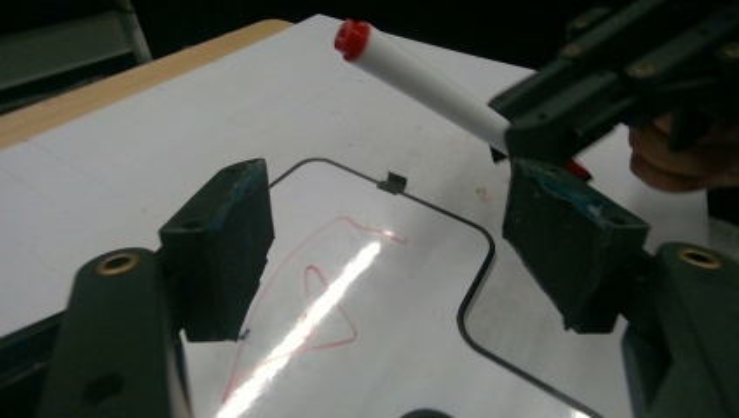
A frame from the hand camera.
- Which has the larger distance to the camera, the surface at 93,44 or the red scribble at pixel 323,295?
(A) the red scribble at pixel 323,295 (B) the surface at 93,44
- B
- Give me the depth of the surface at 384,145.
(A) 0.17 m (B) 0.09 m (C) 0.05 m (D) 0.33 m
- D
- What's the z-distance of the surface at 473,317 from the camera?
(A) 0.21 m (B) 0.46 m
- A
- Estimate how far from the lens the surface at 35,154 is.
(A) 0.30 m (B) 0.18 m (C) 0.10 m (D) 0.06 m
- A
